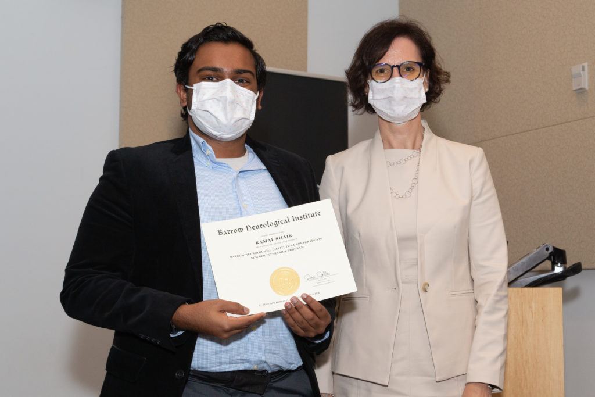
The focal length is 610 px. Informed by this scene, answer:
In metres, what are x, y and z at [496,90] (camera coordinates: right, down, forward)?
(1.19, -0.65, 3.67)

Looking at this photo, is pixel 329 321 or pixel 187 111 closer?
pixel 329 321

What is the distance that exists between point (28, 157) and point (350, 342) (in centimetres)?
224

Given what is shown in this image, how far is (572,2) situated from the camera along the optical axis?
125 inches

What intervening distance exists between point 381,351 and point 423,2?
324 cm

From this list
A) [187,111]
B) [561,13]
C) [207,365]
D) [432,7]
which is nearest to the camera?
[207,365]

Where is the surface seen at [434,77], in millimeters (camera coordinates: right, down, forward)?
(488, -433, 2193)

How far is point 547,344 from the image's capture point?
2.17 m

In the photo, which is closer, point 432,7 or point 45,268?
point 45,268

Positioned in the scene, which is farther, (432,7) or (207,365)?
(432,7)

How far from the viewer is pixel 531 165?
3367 mm

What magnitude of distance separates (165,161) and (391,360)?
884 mm

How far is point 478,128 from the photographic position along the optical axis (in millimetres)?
3797

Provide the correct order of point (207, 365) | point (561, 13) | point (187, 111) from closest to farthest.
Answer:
point (207, 365) < point (187, 111) < point (561, 13)

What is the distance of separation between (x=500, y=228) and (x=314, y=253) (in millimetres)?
673

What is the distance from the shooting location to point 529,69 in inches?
135

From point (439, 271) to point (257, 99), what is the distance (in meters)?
0.79

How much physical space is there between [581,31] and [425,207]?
1785mm

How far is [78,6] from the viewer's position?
11.5 ft

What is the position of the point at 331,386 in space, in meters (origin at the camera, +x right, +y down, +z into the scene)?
(0.11, 0.60, 1.98)

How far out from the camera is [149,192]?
1673 mm

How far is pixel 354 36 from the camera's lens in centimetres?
440

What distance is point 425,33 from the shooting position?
2232 millimetres
